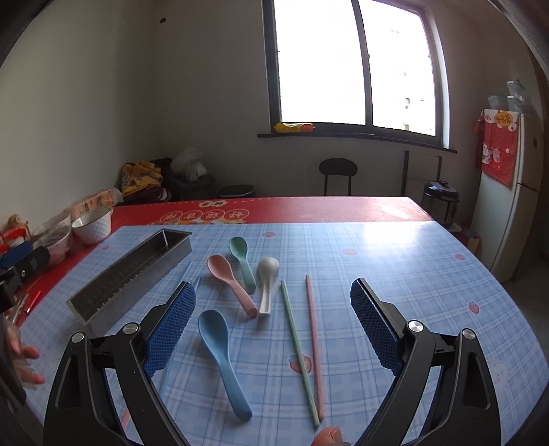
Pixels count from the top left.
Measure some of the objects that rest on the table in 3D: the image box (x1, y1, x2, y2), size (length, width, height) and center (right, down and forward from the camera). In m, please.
blue spoon: [198, 309, 253, 421], [0.142, 0.035, 0.019], [-0.053, 0.151, 0.193] m

